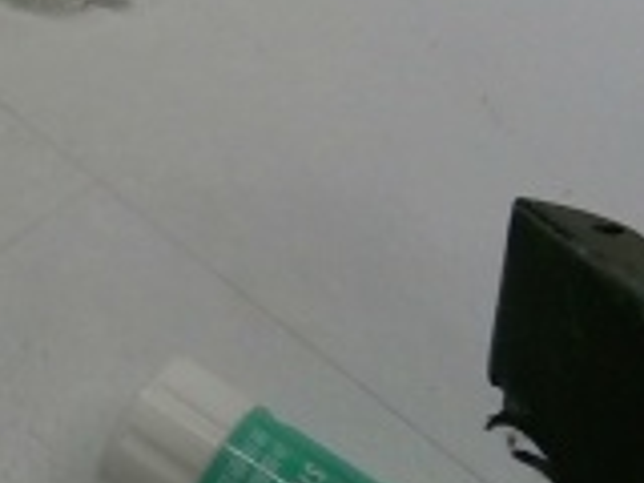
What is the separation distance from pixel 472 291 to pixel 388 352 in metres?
0.025

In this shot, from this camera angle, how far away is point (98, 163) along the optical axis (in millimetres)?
188

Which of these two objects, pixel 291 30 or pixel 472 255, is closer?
pixel 472 255

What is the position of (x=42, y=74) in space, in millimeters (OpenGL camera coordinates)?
(-67, 41, -203)

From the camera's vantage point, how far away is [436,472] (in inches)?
6.31

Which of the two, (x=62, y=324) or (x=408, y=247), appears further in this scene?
(x=408, y=247)

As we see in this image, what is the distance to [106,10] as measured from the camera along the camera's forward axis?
223mm

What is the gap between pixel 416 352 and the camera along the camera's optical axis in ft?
0.574

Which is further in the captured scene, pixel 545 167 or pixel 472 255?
pixel 545 167

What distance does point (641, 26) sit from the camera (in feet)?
0.850

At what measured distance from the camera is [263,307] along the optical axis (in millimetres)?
174

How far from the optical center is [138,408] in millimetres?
127

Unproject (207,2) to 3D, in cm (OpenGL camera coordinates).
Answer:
(-3.1, 6.5, -23.2)

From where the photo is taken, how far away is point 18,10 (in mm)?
216

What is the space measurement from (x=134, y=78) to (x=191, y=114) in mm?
18

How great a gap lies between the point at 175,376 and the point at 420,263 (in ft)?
0.239
